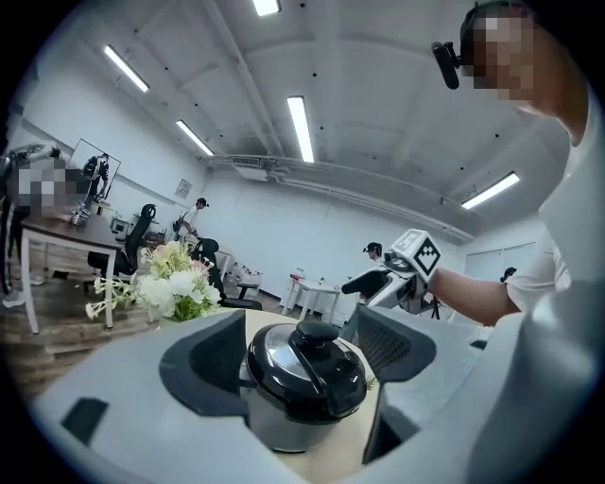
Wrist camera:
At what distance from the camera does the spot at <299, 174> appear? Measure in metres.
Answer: 3.690 m
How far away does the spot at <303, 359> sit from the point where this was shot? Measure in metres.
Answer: 0.209 m
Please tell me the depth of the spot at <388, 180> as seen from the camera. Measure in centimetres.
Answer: 330.9 cm
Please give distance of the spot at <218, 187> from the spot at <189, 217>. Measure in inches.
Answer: 87.2 in
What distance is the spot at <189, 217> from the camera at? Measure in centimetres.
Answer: 251.7 cm
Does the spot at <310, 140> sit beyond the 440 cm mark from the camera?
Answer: no
